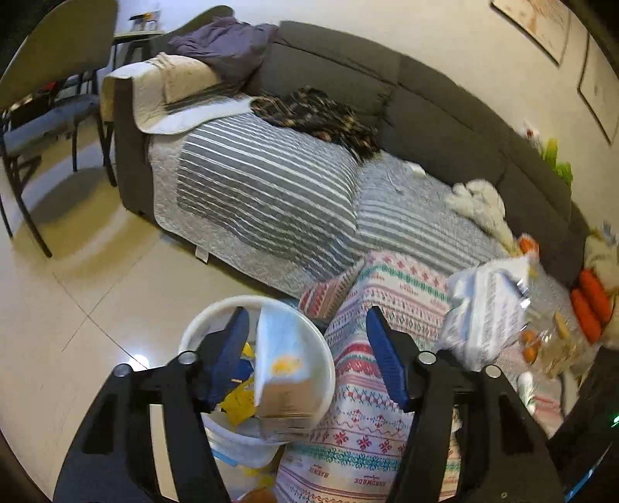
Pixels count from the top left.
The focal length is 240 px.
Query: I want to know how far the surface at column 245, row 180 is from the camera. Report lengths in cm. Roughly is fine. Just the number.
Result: 47
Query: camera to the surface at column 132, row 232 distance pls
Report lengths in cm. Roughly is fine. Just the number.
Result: 65
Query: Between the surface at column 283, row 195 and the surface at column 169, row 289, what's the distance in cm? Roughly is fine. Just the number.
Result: 42
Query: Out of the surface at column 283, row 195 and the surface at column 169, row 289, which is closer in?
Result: surface at column 283, row 195
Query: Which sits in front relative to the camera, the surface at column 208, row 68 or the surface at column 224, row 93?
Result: surface at column 208, row 68
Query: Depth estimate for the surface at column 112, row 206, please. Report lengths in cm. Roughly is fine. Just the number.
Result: 69
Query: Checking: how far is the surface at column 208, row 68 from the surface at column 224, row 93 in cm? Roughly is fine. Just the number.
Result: 14
